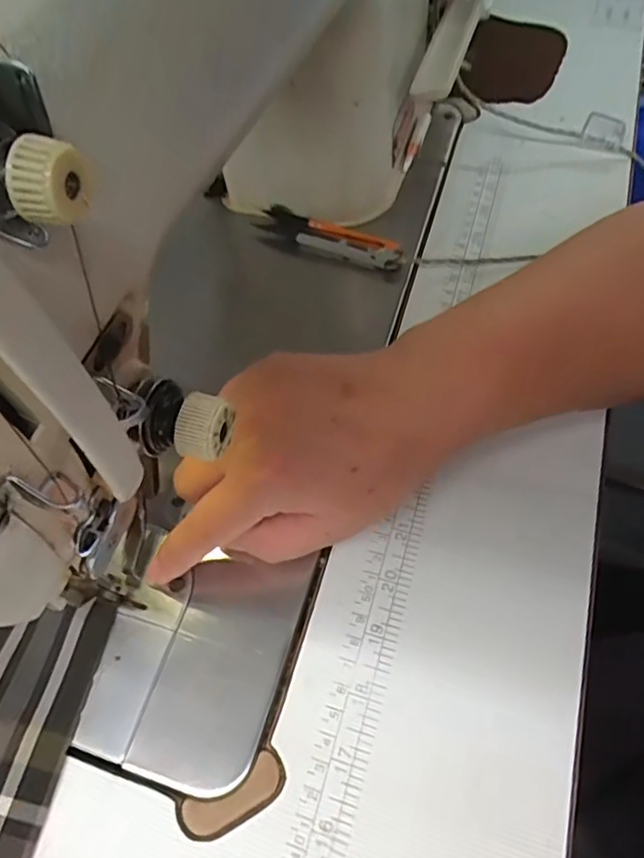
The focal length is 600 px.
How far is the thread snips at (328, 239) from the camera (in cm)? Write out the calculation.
Edge pixels: (252, 216), (402, 264)
Real size ≈ 10.0 cm
Apparent size = √((402 − 252)² + (264 − 216)²) = 157 px
Depth = focal length × real size ÷ apparent size = 600 × 10.0 ÷ 157 = 38.2 cm
